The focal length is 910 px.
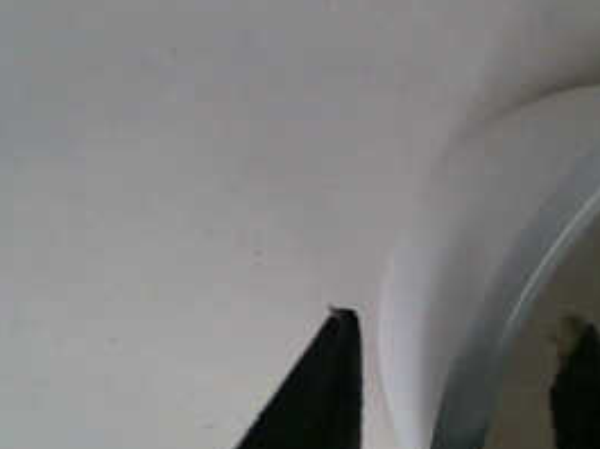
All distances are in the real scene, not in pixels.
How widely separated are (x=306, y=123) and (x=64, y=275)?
0.052 metres

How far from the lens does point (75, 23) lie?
166 millimetres

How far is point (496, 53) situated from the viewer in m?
0.166

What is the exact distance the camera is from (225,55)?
166 millimetres

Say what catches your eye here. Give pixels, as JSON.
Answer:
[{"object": "mug", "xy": [501, 193]}]

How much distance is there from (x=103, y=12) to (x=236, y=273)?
0.176 feet

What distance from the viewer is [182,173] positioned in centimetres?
16.8

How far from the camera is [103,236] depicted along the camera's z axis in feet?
0.557

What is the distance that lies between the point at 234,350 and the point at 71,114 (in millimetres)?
53

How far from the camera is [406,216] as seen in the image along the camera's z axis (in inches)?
6.64

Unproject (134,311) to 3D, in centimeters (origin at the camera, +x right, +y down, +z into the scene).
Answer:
(-3.0, 1.6, 17.1)

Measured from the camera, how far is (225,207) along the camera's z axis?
169 mm

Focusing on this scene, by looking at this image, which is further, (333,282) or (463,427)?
(333,282)

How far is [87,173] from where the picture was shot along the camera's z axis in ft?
0.553

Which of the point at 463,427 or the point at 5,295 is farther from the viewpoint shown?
the point at 5,295

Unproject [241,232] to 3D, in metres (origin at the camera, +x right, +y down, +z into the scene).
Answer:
(-0.011, 0.001, 0.169)
